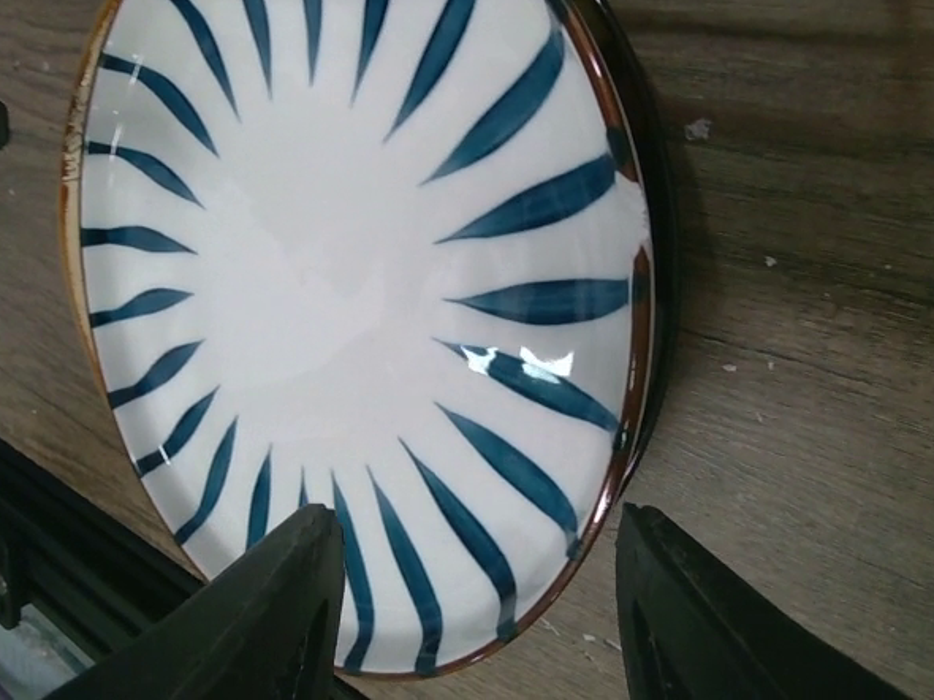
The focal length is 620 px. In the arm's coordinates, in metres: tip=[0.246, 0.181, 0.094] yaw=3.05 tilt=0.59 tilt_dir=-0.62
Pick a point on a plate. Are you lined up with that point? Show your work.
Plate: at (358, 236)
Going straight down, the gripper lands at: (561, 471)
Error right in the image ≈ -0.059 m
Error up in the image ≈ 0.046 m
Image right, in the arm's axes = (cos(yaw), sin(yaw)) = (cos(3.05), sin(3.05)) = (-0.996, 0.091)
Image up, in the arm's axes = (-sin(yaw), cos(yaw)) = (-0.091, -0.996)
Move = error right * image right + error up * image up = -0.059 * (-0.996, 0.091) + 0.046 * (-0.091, -0.996) = (0.055, -0.051) m
Goal = tip + move = (0.246, 0.181) + (0.055, -0.051) = (0.301, 0.130) m
Distance to move = sqrt(0.055^2 + (-0.051)^2) = 0.075 m
Lined up (within 0.02 m)? 0.075 >= 0.02, so no
